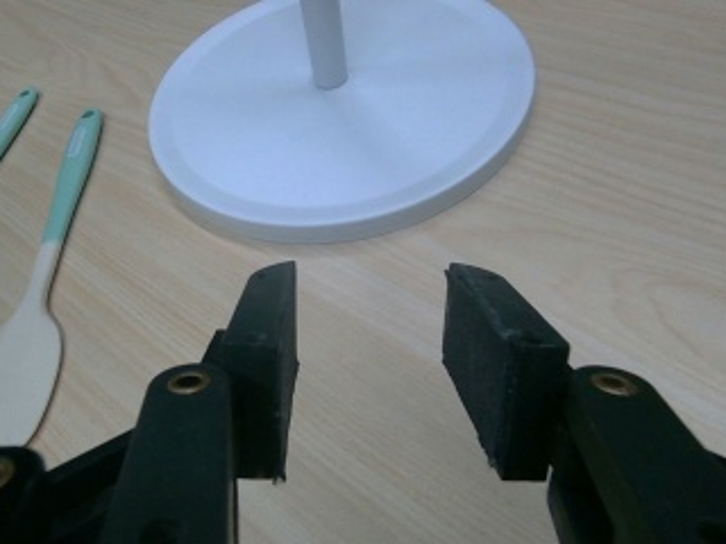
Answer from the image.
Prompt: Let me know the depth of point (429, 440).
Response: 17.1 centimeters

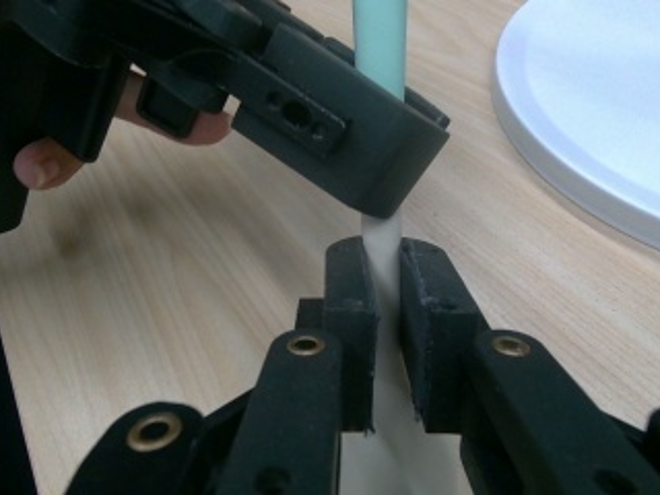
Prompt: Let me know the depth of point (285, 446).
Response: 5.0 centimeters

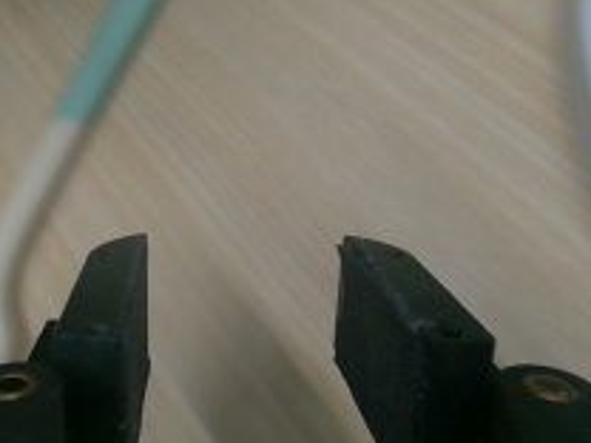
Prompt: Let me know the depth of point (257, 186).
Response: 14.4 centimeters

